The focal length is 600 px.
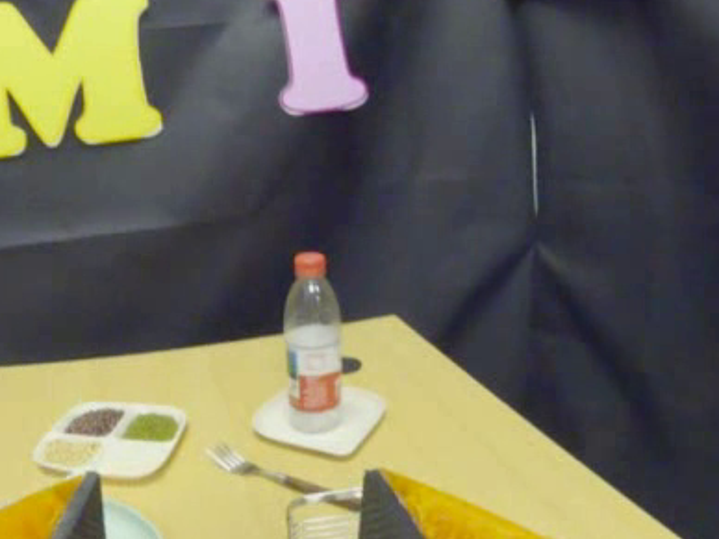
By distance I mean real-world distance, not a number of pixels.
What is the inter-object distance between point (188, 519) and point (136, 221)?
639mm

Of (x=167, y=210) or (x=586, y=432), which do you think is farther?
(x=586, y=432)

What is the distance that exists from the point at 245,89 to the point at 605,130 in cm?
64.5

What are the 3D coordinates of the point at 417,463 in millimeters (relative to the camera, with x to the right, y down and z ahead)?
(69, 235, 602)

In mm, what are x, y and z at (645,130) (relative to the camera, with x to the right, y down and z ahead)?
(490, -249, 891)

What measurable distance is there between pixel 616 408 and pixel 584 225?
404 millimetres

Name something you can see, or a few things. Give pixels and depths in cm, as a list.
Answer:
- coaster [319, 421]: 65.0 cm

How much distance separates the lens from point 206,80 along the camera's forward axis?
968mm

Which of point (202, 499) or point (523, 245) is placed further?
point (523, 245)

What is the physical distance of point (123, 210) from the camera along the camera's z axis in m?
0.960

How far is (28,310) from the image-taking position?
3.036 ft

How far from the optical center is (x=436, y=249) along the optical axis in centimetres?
117.2

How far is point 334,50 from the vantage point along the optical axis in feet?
3.374

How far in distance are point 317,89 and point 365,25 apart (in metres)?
0.175

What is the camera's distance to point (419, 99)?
1.101 meters

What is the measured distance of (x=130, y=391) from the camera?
30.12 inches

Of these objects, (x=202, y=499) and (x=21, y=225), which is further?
(x=21, y=225)

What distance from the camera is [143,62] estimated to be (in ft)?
3.007
